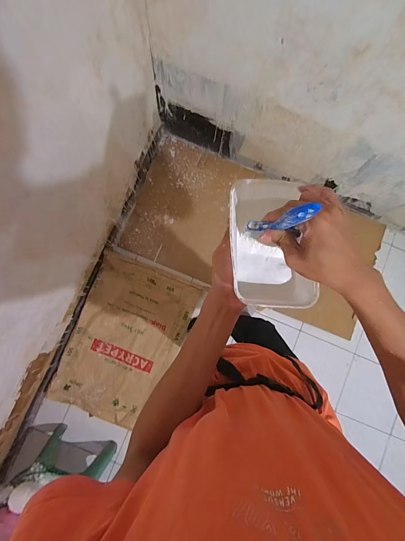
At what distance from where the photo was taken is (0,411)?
104.3cm

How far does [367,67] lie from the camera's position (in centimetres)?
79.3

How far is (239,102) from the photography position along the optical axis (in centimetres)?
110.2

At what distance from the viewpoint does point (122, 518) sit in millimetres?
256

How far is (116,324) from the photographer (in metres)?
1.39

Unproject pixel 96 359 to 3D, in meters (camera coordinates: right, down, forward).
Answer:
(-0.499, 0.421, 1.374)

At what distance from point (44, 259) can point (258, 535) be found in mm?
882

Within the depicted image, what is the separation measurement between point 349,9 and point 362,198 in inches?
34.07

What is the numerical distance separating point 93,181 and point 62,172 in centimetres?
20.0

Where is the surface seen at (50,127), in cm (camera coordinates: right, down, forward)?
(-35.0, -32.7, 67.0)

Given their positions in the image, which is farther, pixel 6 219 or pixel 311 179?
pixel 311 179

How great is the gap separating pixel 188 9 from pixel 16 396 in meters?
1.41

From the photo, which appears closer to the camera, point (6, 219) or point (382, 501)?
point (382, 501)

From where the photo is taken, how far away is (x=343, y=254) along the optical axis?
1.023ft

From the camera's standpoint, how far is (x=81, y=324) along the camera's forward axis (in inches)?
53.88

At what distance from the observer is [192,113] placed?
4.251ft

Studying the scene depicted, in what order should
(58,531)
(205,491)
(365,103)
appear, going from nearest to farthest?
(205,491), (58,531), (365,103)

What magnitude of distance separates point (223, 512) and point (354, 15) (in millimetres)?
966

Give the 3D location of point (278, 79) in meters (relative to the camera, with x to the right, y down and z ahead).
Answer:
(0.245, -0.612, 0.934)

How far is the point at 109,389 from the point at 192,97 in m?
1.33

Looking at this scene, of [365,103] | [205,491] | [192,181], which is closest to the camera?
[205,491]

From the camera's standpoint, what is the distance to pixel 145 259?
56.13 inches

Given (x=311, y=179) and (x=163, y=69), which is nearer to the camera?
(x=163, y=69)
